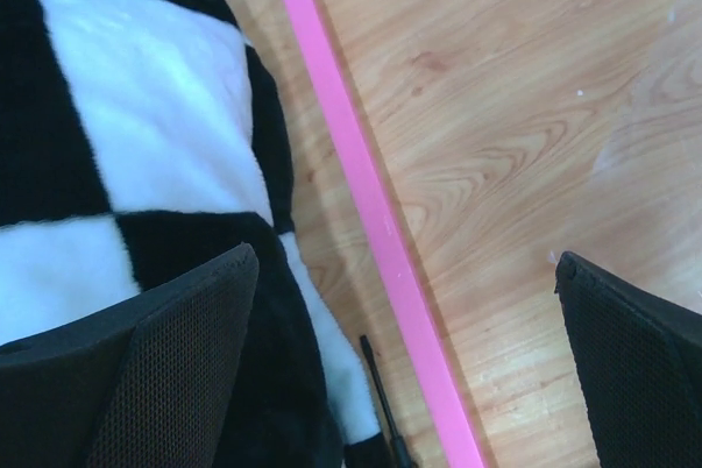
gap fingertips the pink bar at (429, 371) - 175 millimetres
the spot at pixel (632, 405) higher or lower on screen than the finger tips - lower
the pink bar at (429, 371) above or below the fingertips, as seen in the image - below
